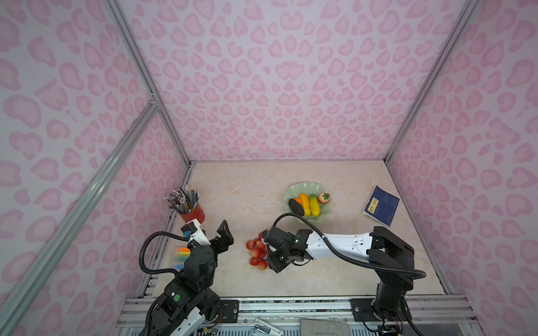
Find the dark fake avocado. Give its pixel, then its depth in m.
(293, 204), 0.990 m
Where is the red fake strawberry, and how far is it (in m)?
(324, 197), 0.964 m
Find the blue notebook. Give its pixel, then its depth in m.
(382, 205), 1.025 m
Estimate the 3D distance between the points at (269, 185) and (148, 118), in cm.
62.0
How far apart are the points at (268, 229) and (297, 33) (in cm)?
80.9
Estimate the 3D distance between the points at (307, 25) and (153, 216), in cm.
101.8
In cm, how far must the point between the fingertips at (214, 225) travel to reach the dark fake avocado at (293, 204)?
39.5
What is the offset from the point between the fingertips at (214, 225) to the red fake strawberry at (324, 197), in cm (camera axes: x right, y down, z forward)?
43.8, -7.7, 22.8
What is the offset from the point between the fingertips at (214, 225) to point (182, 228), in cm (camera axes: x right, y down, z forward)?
-5.1, -2.1, -13.6
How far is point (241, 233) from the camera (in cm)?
95.2
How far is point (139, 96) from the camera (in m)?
0.86
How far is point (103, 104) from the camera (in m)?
0.70
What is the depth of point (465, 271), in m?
0.77
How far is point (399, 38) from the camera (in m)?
0.80
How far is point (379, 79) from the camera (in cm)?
91.6
